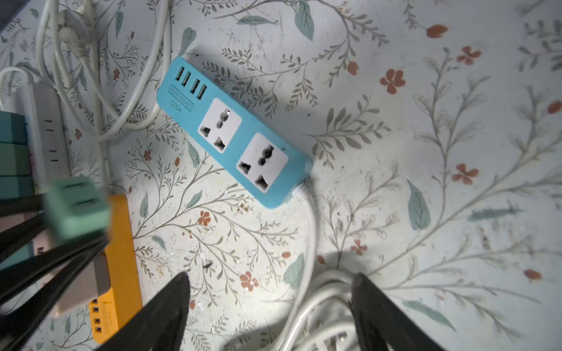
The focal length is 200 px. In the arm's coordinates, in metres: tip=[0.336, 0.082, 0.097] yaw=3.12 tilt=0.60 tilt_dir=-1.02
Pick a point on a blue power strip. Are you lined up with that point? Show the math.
Blue power strip: at (260, 158)
Spot straight below the gripper: (306, 236)
Gap right in the image: about -0.030 m
Gap up in the image: about 0.062 m
Image right, in the arm's axes = (cos(yaw), sin(yaw)) = (cos(3.12), sin(3.12)) = (-1.000, 0.022)
Image up, in the arm's axes = (-sin(yaw), cos(yaw)) = (-0.022, -1.000)
Move = gap right * image right + gap up * image up = -0.030 * (-1.000, 0.022) + 0.062 * (-0.022, -1.000) = (0.029, -0.063) m
Target = tip + move = (0.336, 0.082) + (0.029, -0.063) = (0.365, 0.019) m
Length of the move = sqrt(0.029^2 + (-0.063)^2) = 0.069 m
Lined up (within 0.02 m)? 0.069 >= 0.02, so no
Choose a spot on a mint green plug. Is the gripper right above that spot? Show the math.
Mint green plug: at (77, 205)
Spot straight below the gripper: (306, 236)
Gap right in the image: about -0.126 m
Gap up in the image: about 0.030 m
Image right, in the arm's axes = (cos(yaw), sin(yaw)) = (cos(3.12), sin(3.12)) = (-1.000, 0.022)
Image up, in the arm's axes = (-sin(yaw), cos(yaw)) = (-0.022, -1.000)
Move = gap right * image right + gap up * image up = -0.126 * (-1.000, 0.022) + 0.030 * (-0.022, -1.000) = (0.125, -0.033) m
Target = tip + move = (0.336, 0.082) + (0.125, -0.033) = (0.461, 0.049) m
Length of the move = sqrt(0.125^2 + (-0.033)^2) = 0.129 m
Lined up (within 0.02 m)? 0.129 >= 0.02, so no
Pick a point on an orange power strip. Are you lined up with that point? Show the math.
Orange power strip: at (118, 305)
Spot straight below the gripper: (306, 236)
Gap right in the image: about -0.212 m
Gap up in the image: about -0.091 m
Image right, in the arm's axes = (cos(yaw), sin(yaw)) = (cos(3.12), sin(3.12)) = (-1.000, 0.022)
Image up, in the arm's axes = (-sin(yaw), cos(yaw)) = (-0.022, -1.000)
Move = gap right * image right + gap up * image up = -0.212 * (-1.000, 0.022) + (-0.091) * (-0.022, -1.000) = (0.214, 0.086) m
Target = tip + move = (0.336, 0.082) + (0.214, 0.086) = (0.550, 0.168) m
Length of the move = sqrt(0.214^2 + 0.086^2) = 0.231 m
Lined up (within 0.02 m)? 0.231 >= 0.02, so no
